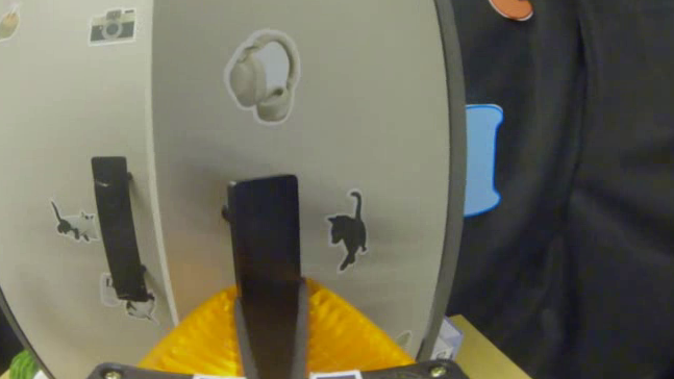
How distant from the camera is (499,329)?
0.86m

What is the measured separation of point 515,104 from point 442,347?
0.58 meters

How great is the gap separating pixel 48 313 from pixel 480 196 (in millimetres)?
782

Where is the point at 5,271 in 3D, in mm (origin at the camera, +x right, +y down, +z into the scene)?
(-297, 107, 186)

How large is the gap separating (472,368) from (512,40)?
0.82m

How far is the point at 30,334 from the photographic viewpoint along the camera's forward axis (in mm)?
203

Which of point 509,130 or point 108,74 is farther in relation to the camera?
point 509,130

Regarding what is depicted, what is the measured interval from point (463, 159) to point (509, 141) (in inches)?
21.07

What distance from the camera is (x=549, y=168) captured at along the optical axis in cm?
70.0

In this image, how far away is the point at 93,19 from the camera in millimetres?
175

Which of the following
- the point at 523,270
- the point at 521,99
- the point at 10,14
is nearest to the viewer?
the point at 10,14

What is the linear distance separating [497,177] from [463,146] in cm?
52.9

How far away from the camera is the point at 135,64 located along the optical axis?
194 mm

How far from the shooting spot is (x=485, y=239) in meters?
0.74

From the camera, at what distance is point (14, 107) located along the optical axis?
0.17 metres

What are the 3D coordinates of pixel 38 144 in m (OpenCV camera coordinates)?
(-0.230, -0.032, 0.179)

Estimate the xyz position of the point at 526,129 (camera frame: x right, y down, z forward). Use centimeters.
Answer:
(45.2, -13.7, 68.0)

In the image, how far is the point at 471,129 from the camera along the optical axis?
66.8 centimetres

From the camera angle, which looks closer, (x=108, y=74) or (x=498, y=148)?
(x=108, y=74)

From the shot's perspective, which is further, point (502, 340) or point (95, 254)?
point (502, 340)

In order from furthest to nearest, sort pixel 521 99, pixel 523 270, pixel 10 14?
pixel 523 270
pixel 521 99
pixel 10 14

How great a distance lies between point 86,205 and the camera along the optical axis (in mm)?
198

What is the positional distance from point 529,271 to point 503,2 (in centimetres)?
77.9
